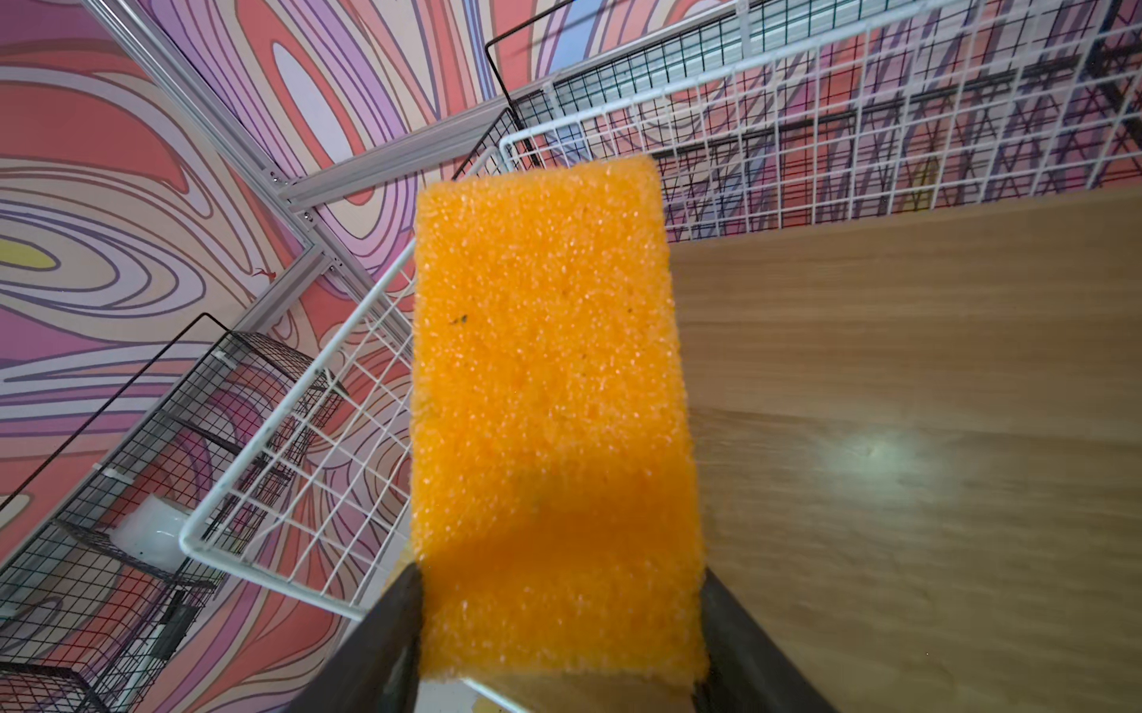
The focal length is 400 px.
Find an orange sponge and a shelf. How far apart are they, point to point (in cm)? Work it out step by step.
Orange sponge: at (542, 346), depth ≈ 9.8 cm
Shelf: at (926, 402), depth ≈ 11.4 cm
Offset in the image plane ≈ 11.1 cm
Depth offset = 11.4 - 9.8 = 1.6 cm
Total distance = √(offset in the image plane² + depth offset²) = √(11.1² + 1.6²) = 11.2 cm
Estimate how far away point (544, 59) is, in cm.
37.1
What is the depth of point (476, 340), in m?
0.10
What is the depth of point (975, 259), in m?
0.14
